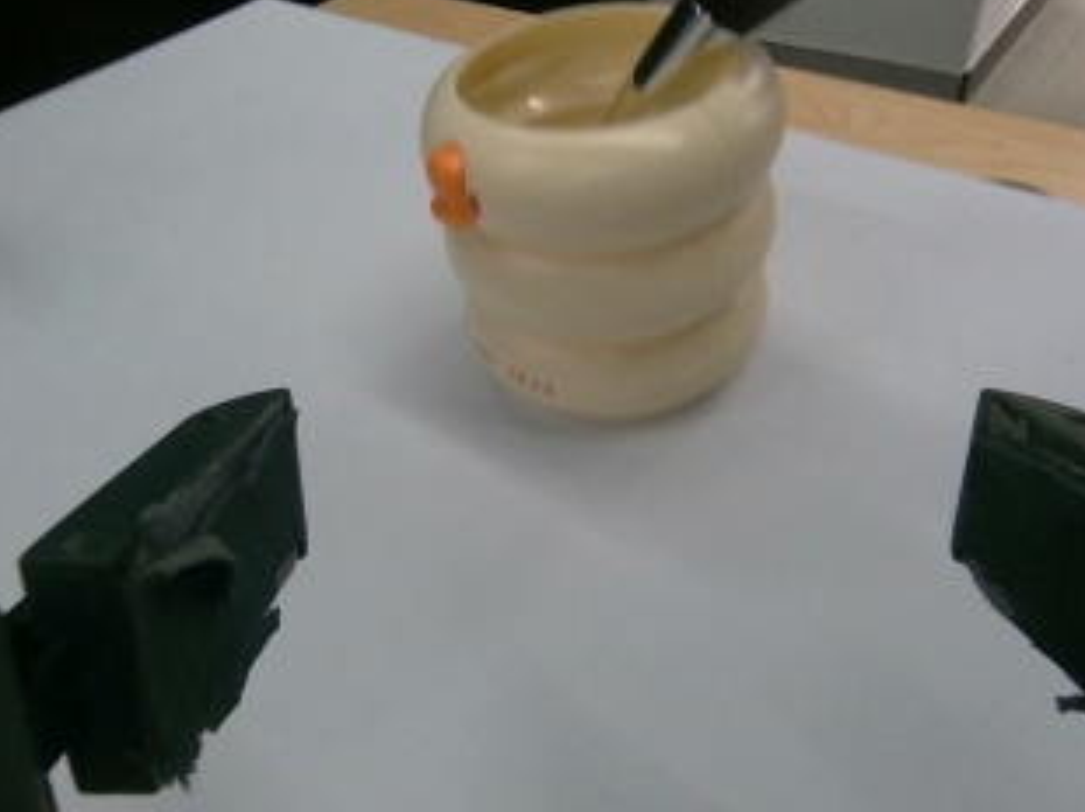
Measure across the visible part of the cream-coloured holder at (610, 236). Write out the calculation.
Actual size ≈ 9.5 cm
Edge pixels: (432, 213), (775, 213)
Size in the image = 775 - 432 = 343 px
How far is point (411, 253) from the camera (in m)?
0.33
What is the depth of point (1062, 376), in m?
0.24
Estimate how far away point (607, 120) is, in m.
0.26
